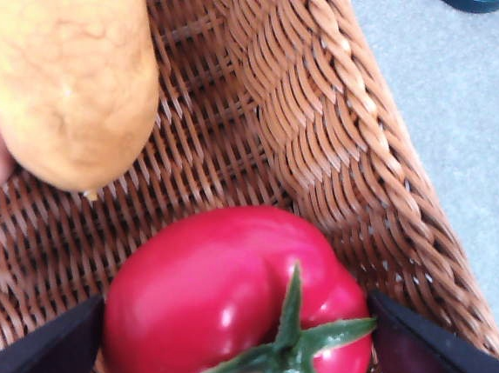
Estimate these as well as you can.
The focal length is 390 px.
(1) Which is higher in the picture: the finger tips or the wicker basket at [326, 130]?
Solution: the wicker basket at [326, 130]
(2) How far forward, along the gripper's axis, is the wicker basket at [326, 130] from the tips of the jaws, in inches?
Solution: 1.5 inches
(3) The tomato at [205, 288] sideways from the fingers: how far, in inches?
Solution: left by 0.4 inches
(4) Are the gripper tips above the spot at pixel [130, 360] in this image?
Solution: yes
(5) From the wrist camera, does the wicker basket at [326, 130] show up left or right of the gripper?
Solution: right
